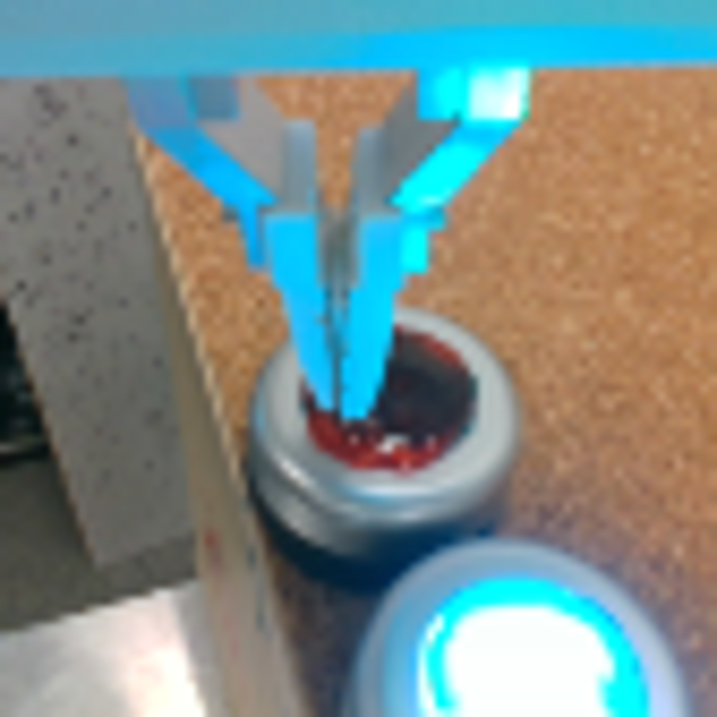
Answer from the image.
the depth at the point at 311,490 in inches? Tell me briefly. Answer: 8.0 inches.
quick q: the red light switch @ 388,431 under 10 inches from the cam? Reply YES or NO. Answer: YES.
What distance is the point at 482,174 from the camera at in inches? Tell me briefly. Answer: 13.3 inches.
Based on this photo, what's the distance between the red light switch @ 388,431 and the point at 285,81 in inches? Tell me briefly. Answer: Around 8.4 inches.
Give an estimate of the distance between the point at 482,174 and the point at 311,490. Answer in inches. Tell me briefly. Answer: I'd say 6.9 inches.
